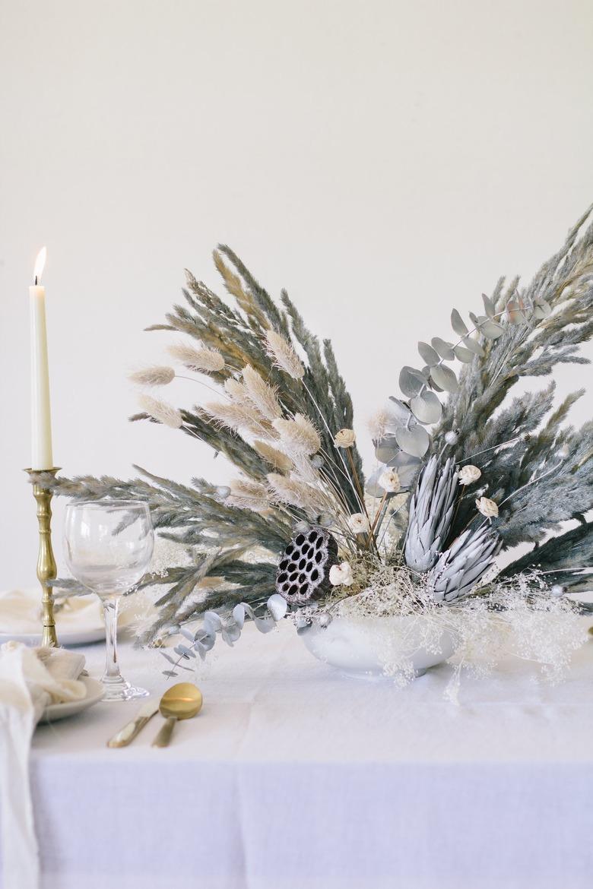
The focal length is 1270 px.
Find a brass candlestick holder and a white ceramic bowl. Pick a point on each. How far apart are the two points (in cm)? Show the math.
Brass candlestick holder: at (46, 555), depth ≈ 143.1 cm
White ceramic bowl: at (375, 646), depth ≈ 125.3 cm
Difference across the image ≈ 36.7 cm
Depth difference = 143.1 - 125.3 = 17.8 cm
Straight-line distance = √(difference across the image² + depth difference²) = √(36.7² + 17.8²) = 40.8 cm
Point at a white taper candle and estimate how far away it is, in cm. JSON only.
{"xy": [39, 373], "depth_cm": 140.6}
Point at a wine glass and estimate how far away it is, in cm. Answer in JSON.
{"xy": [109, 567], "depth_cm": 124.8}
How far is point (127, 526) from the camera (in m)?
1.256
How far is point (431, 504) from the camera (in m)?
1.287
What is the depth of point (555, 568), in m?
1.379
